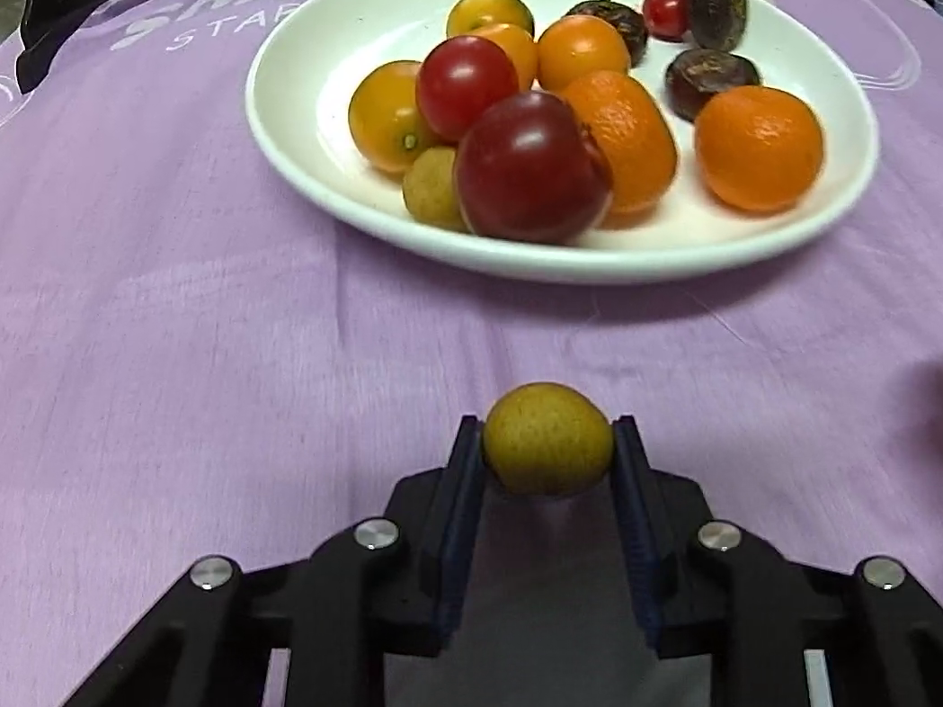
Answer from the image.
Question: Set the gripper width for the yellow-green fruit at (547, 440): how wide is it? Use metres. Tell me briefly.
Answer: The yellow-green fruit at (547, 440) measures 0.026 metres across.

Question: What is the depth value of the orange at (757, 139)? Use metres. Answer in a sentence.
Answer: The estimated depth of the orange at (757, 139) from the camera is 0.157 metres.

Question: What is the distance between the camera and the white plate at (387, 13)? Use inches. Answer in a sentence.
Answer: From the lens, the white plate at (387, 13) is about 9.8 inches away.

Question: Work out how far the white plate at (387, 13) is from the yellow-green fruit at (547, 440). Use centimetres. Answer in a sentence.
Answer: As the crow flies, the white plate at (387, 13) to the yellow-green fruit at (547, 440) is 23.5 centimetres.

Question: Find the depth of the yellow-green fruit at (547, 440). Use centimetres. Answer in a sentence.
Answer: Measured from the camera, the yellow-green fruit at (547, 440) is 10.6 centimetres away.

